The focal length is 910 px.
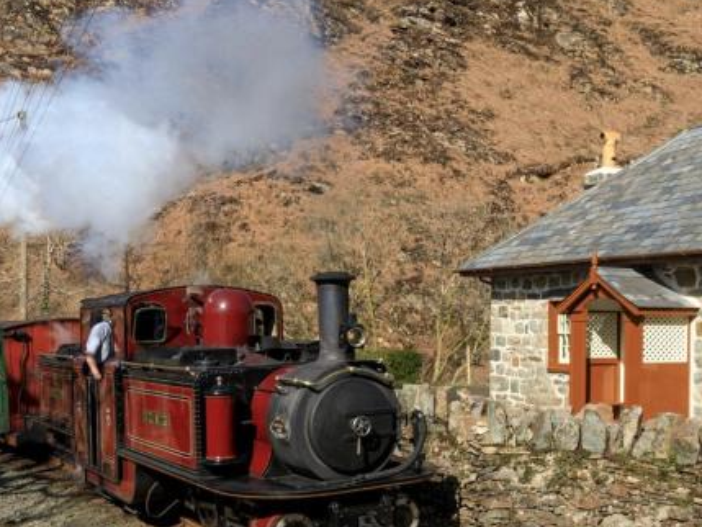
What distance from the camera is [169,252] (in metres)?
32.2

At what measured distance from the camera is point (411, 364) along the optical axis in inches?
875

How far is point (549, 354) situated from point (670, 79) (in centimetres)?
3365

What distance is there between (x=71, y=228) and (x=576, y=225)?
22542mm

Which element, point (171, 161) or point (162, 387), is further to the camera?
point (171, 161)

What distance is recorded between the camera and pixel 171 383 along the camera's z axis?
9.78 m

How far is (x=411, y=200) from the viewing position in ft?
112

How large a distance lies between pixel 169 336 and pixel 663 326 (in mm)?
6865

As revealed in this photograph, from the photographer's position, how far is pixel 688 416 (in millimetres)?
12831

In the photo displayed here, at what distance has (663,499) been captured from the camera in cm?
934

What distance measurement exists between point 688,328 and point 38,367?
31.9ft

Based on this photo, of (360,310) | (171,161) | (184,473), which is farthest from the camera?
(171,161)

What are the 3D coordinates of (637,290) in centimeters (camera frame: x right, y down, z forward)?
(414, 41, 1273)

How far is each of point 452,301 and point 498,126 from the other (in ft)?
53.2

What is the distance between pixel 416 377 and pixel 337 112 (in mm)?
19369

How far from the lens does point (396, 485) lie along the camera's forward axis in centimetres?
908

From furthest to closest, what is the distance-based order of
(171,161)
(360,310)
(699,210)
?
(171,161) → (360,310) → (699,210)

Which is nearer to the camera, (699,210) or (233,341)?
(233,341)

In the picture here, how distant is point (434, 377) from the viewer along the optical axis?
22.6m

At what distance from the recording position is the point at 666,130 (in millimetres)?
40124

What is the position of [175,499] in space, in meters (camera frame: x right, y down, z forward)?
(-1.96, 2.71, 11.26)

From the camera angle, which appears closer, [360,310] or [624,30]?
[360,310]

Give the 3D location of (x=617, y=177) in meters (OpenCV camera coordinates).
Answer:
(5.33, -1.70, 17.53)
